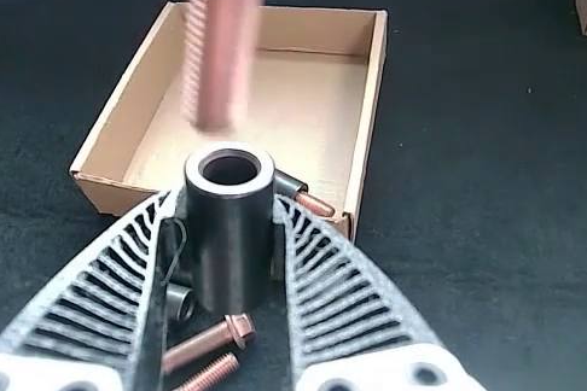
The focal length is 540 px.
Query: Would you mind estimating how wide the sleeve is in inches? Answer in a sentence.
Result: The span of the sleeve from edge to edge is 0.8 inches.
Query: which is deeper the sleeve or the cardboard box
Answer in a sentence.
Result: Between the sleeve and the cardboard box, the object deeper in the scene is the cardboard box.
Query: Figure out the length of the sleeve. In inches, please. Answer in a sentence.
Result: The real-world length of the sleeve comes to approximately 1.7 inches.
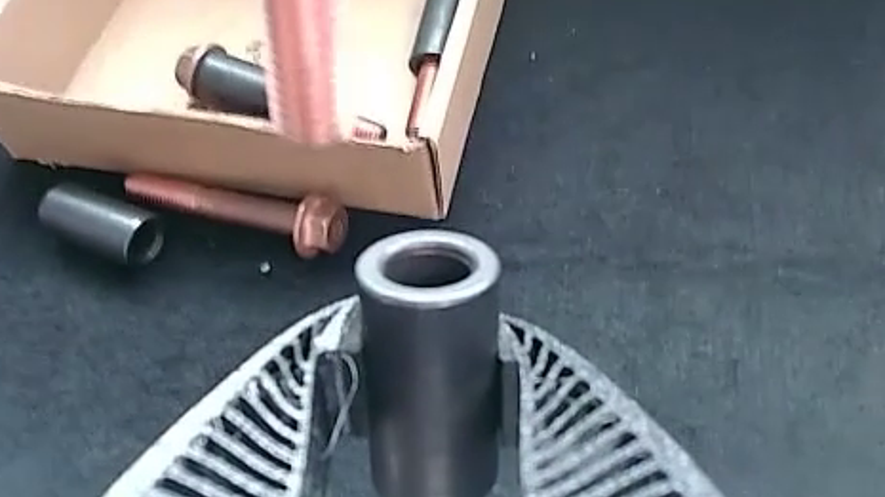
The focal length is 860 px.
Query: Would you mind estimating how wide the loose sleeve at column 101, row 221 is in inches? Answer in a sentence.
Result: The span of the loose sleeve at column 101, row 221 from edge to edge is 0.7 inches.
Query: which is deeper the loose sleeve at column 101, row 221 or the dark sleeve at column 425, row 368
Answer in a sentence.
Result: Between the loose sleeve at column 101, row 221 and the dark sleeve at column 425, row 368, the object deeper in the scene is the loose sleeve.
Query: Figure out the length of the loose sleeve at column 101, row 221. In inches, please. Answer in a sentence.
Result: The real-world length of the loose sleeve at column 101, row 221 comes to approximately 1.5 inches.
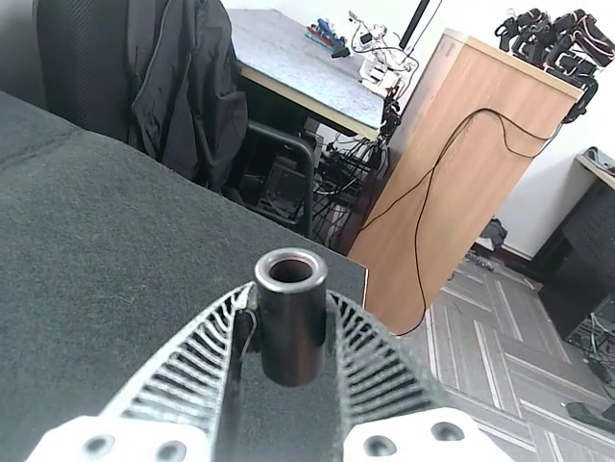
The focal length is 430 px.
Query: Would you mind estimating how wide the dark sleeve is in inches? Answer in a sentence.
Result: The span of the dark sleeve from edge to edge is 0.8 inches.
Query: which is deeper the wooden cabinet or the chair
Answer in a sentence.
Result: Between the wooden cabinet and the chair, the object deeper in the scene is the wooden cabinet.
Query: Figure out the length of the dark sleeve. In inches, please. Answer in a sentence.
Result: The real-world length of the dark sleeve comes to approximately 1.7 inches.
